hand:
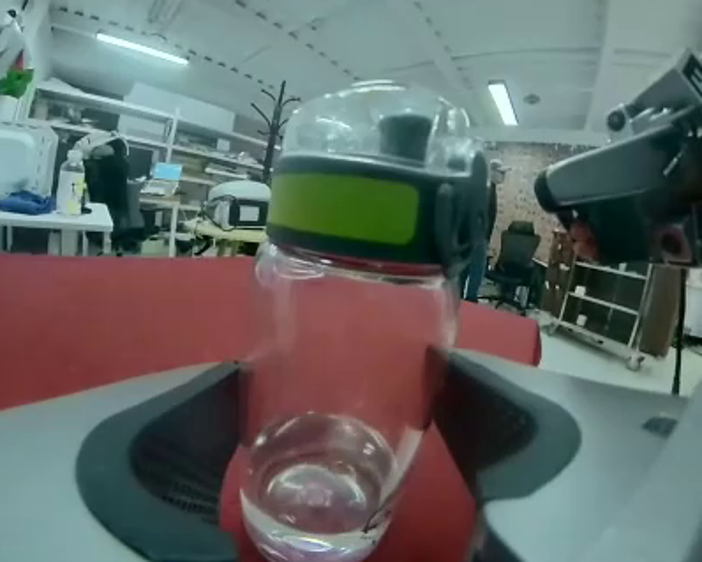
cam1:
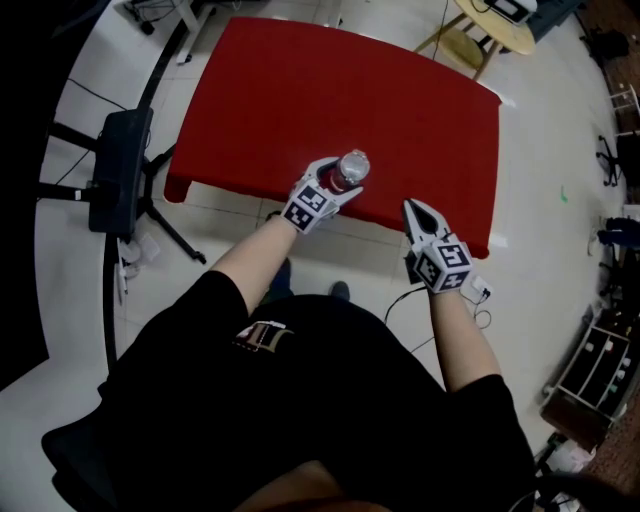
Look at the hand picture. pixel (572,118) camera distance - 3.04 meters
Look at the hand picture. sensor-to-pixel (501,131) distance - 3.72 meters
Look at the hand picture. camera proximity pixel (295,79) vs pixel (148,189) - Pixel (148,189)
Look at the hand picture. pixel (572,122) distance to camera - 3.11 meters
